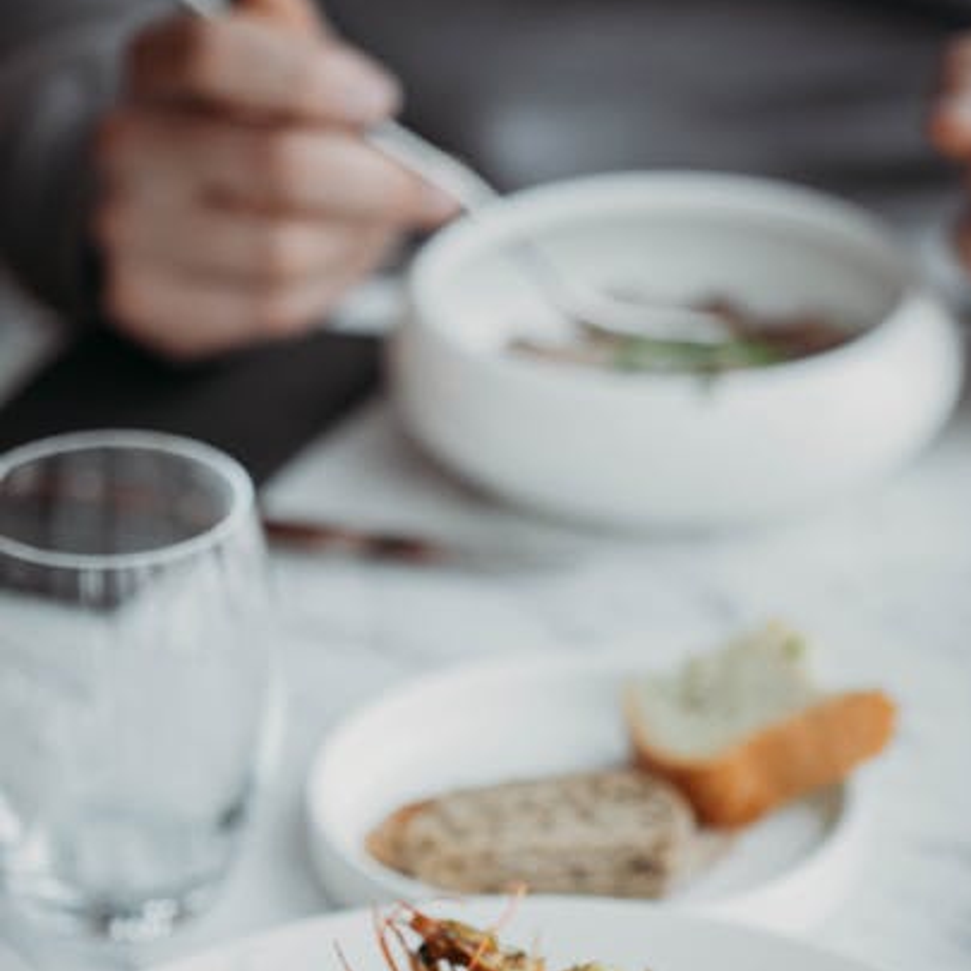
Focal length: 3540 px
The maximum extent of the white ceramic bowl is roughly 18.2 cm.
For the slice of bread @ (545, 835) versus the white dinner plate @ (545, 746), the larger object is the white dinner plate.
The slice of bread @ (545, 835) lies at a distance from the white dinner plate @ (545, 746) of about 7.9 cm.
